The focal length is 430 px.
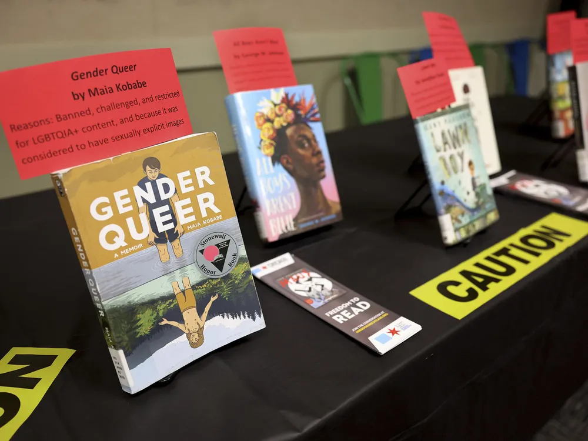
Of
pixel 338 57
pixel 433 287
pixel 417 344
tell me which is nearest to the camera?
pixel 417 344

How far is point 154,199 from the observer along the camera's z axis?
566 millimetres

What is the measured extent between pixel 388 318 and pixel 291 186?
354 mm

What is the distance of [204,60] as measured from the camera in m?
1.97

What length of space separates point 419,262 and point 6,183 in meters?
1.67

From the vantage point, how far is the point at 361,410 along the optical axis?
564mm

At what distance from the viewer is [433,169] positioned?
0.87 m

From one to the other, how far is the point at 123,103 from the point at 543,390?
1.01 m

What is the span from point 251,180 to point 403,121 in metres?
1.20

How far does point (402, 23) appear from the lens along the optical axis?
2631 mm

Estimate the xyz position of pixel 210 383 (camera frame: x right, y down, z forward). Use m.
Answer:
(-0.11, 0.22, 0.58)

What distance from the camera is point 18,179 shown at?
1.75m

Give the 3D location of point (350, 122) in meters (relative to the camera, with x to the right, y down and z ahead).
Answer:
(0.36, -0.62, 2.72)

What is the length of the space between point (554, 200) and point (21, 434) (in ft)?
3.81

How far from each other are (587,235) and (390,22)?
2053 millimetres

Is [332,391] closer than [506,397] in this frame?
Yes

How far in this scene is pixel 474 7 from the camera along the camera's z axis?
3.05 m

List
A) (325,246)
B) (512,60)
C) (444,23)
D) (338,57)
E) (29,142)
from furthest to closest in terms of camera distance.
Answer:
1. (512,60)
2. (338,57)
3. (444,23)
4. (325,246)
5. (29,142)

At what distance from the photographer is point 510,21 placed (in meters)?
3.41

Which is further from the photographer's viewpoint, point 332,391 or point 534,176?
point 534,176

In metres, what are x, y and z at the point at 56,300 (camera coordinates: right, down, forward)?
(-0.43, 0.14, 0.78)

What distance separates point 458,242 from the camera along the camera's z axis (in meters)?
0.89

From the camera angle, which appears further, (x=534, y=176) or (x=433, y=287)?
(x=534, y=176)
